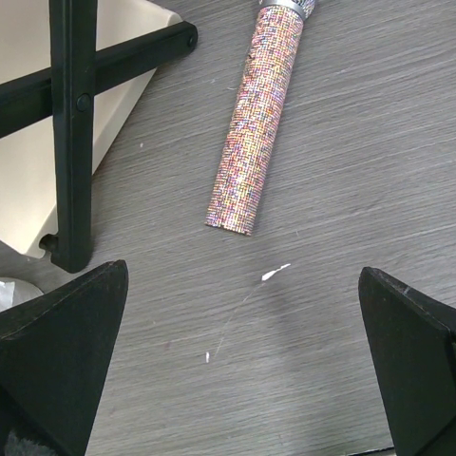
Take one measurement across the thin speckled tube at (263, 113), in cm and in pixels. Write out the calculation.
Real size ~ 3.8 cm
Edge pixels: (234, 105), (280, 118)
Apparent size = sqrt((280 - 234)**2 + (118 - 105)**2) = 48 px
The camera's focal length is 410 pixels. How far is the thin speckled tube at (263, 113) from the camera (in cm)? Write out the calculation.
Depth = focal length * real size / apparent size = 410 * 3.8 / 48 = 32.5 cm
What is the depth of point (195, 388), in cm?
33.9
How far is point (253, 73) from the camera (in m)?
0.327
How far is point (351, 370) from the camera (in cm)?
32.5
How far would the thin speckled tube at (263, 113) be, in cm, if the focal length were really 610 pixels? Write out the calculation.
Depth = focal length * real size / apparent size = 610 * 3.8 / 48 = 48.3 cm
